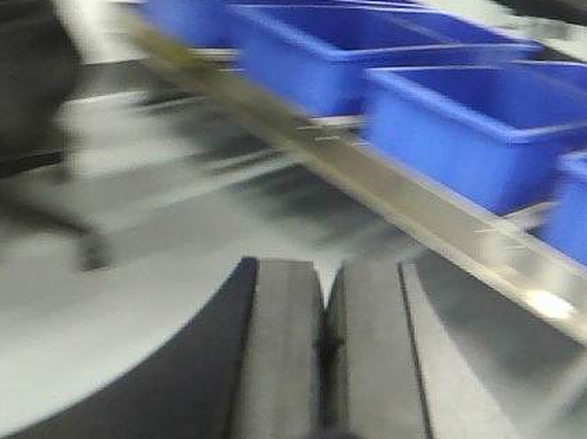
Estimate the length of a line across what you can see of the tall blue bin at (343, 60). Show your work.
Physical size ≈ 69.4 cm
Endpoints: (239, 62), (516, 58)
Size in pixels = √((516 - 239)² + (62 - 58)²) = 277 px
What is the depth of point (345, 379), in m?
0.09
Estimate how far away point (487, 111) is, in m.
1.65
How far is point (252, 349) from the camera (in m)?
0.09
